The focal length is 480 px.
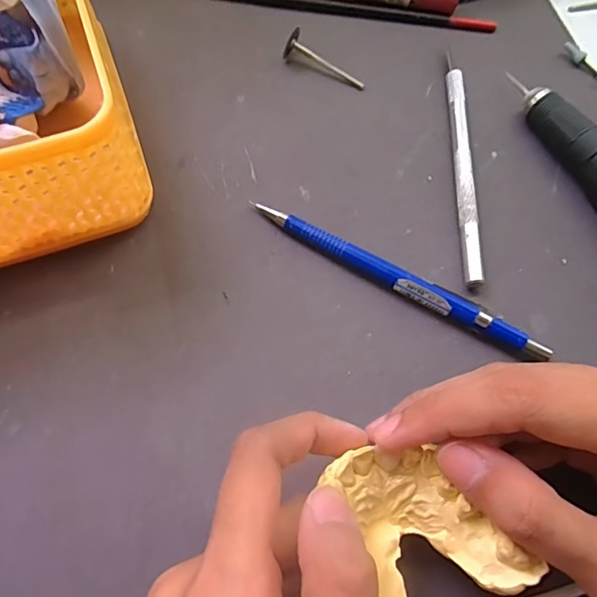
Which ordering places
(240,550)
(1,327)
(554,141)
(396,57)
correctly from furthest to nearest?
(396,57) > (554,141) > (1,327) > (240,550)

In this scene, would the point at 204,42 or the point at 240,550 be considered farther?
the point at 204,42

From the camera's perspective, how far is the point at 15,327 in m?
0.197

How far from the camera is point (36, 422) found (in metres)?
0.183

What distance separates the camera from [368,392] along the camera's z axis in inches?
7.63

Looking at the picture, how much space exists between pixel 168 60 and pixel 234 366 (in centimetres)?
16.5

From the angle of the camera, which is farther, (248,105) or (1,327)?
(248,105)

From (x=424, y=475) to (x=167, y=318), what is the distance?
0.118m

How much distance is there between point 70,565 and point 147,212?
13.9cm

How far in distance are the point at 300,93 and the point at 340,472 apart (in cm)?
18.6

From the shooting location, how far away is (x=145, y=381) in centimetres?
19.2

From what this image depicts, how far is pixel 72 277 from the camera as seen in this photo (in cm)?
20.6

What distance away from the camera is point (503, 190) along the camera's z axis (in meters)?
0.228

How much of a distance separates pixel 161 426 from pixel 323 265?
9.4 cm

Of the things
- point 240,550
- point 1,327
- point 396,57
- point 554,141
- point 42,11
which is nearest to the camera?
point 240,550

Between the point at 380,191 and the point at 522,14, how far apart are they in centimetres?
14.6

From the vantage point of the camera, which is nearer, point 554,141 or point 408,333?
point 408,333

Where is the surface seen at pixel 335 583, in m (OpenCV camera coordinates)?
(0.009, 0.068, 0.113)

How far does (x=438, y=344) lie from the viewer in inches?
7.95

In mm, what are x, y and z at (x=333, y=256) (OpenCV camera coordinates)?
(15, -18, 210)

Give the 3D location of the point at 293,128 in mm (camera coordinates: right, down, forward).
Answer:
(-2, -83, 237)

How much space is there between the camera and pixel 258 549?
0.123 meters

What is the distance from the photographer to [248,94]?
0.244m
